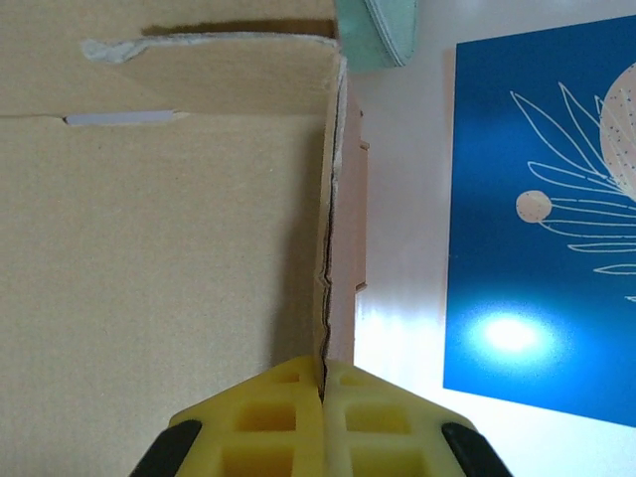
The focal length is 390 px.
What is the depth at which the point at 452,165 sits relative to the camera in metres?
0.466

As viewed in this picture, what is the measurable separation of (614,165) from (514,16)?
194 millimetres

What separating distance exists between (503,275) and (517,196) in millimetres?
92

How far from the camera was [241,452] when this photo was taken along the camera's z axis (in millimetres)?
60

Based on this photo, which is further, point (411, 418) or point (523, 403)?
point (523, 403)

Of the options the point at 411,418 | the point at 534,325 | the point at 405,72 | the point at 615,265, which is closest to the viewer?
the point at 411,418

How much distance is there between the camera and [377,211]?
1.665 ft

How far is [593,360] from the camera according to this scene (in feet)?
1.371

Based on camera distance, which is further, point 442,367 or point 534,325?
point 442,367

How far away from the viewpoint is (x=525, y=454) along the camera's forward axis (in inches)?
17.81

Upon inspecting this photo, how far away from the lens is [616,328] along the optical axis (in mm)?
408

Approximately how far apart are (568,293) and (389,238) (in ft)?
0.685

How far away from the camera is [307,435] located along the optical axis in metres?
0.060

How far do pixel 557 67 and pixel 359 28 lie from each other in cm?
23.6

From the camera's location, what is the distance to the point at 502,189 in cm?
44.5

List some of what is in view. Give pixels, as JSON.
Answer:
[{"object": "upright wall", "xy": [333, 199]}]

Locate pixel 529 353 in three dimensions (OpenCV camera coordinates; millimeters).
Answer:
(244, 132, 444)

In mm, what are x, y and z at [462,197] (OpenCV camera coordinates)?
(174, -49, 463)
